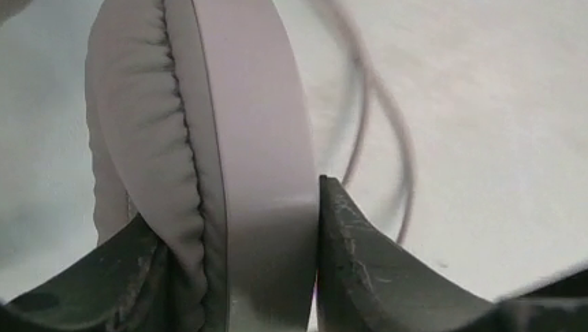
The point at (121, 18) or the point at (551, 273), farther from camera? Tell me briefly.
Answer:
The point at (551, 273) is more distant.
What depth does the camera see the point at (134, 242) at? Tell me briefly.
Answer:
Looks like 3.8 inches.
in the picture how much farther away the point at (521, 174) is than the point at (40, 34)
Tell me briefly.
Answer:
The point at (521, 174) is 3.8 inches farther back.
